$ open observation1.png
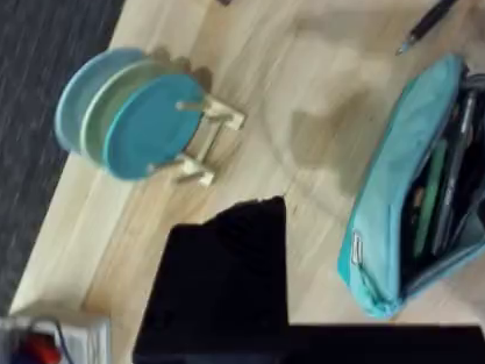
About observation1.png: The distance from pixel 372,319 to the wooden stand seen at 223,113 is twenty-six centimetres.
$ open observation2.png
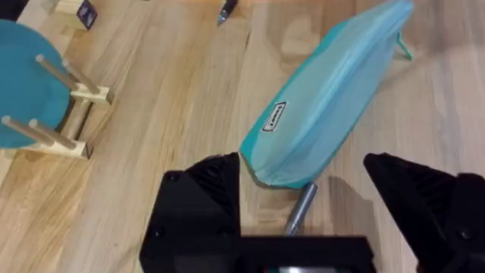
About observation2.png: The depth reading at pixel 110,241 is twenty-seven centimetres.
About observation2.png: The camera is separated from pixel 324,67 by twenty-four centimetres.
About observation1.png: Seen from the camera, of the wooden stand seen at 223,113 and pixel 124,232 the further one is pixel 124,232.
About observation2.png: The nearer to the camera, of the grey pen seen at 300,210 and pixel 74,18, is the grey pen seen at 300,210.
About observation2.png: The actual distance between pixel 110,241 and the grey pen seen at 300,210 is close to nineteen centimetres.
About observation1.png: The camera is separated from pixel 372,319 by forty-three centimetres.
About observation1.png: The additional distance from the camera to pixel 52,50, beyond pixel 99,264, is one hundred two centimetres.
